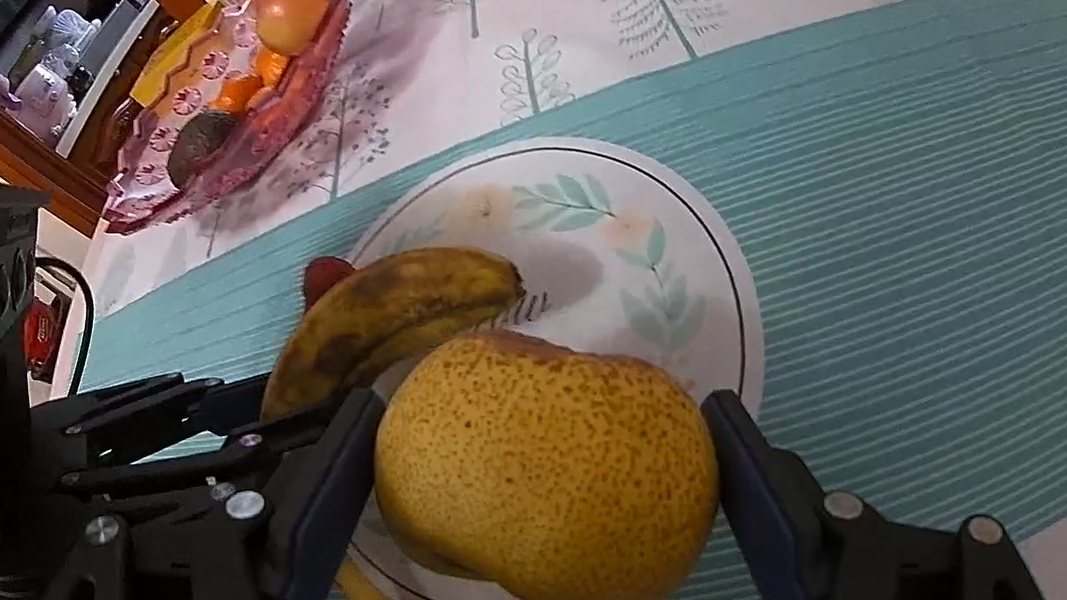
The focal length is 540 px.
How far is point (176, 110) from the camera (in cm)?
39.1
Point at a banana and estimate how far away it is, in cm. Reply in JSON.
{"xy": [406, 301], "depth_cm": 16.2}
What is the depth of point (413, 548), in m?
0.095
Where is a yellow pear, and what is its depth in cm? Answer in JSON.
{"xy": [538, 468], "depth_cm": 8.5}
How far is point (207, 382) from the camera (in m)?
0.176
